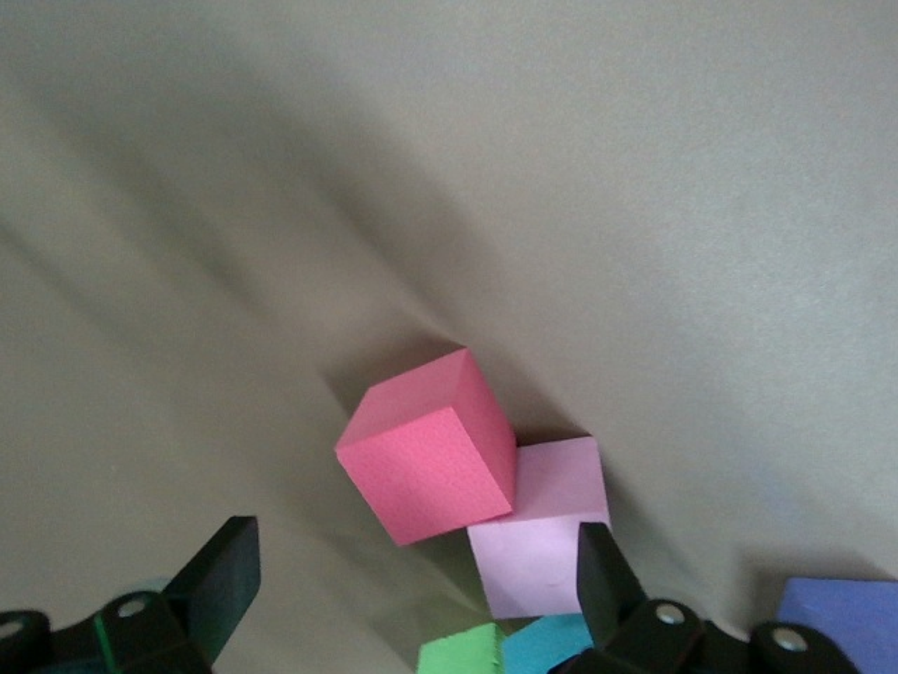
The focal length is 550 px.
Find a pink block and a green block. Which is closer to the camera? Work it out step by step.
Pink block: pixel (425, 448), depth ≈ 23.6 cm
Green block: pixel (472, 652), depth ≈ 34.2 cm
Compare the depths: 23.6 < 34.2
Closer: pink block
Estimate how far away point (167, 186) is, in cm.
26.7
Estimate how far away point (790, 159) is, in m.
0.226
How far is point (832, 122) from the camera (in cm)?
21.9
